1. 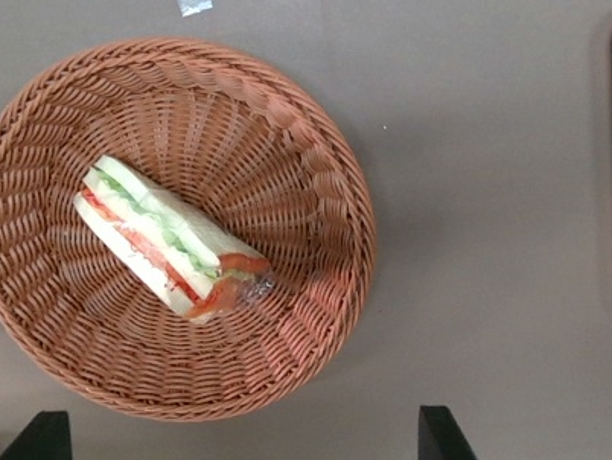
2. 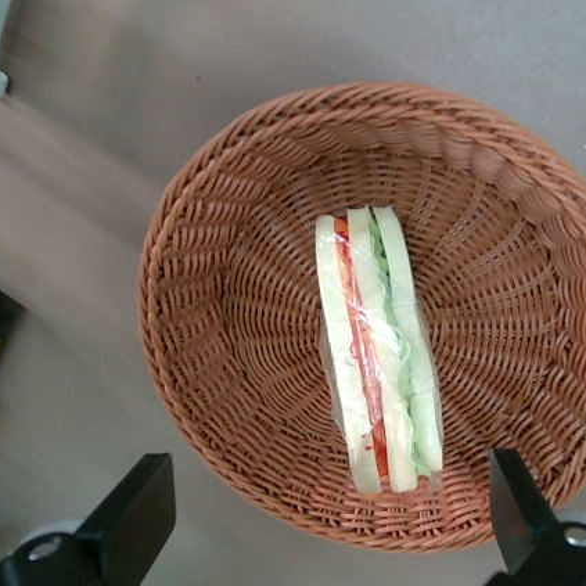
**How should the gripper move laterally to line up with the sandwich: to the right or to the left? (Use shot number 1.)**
Left

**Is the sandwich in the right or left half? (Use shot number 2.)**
Right

